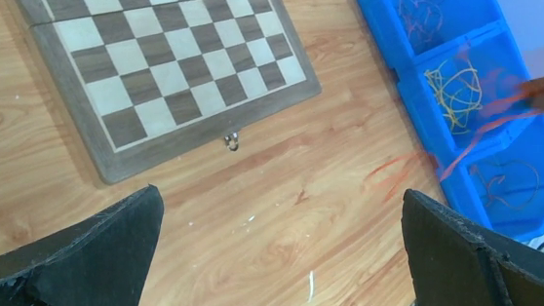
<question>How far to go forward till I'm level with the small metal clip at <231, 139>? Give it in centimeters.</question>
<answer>21.5 cm</answer>
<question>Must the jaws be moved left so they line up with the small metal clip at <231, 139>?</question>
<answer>yep</answer>
